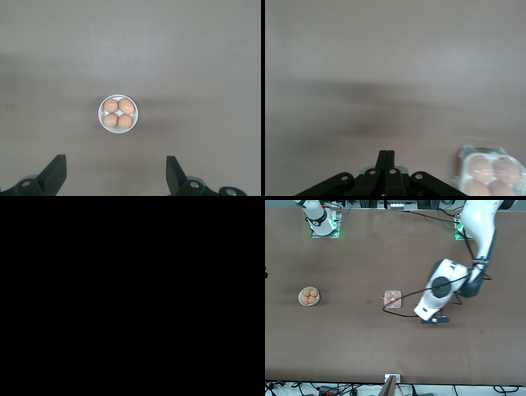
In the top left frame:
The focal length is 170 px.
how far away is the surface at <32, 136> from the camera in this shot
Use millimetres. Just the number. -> 573
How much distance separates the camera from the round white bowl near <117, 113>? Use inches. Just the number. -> 21.6
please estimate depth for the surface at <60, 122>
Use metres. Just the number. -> 0.566
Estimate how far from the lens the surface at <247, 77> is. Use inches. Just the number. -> 21.6
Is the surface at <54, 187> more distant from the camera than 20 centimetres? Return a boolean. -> False
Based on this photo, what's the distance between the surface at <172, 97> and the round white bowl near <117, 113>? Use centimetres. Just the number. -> 18.5
